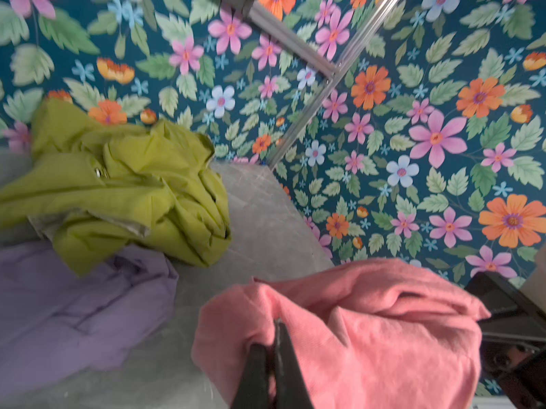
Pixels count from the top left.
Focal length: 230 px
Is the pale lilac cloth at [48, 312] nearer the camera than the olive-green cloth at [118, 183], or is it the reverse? the pale lilac cloth
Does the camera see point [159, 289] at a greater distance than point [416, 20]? no
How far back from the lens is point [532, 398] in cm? 18.0 centimeters
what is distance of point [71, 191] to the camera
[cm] 32.2 centimeters
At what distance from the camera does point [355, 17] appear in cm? 66.9 centimeters
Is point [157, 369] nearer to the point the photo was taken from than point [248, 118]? yes
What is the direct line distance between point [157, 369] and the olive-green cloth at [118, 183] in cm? 27.4 centimeters
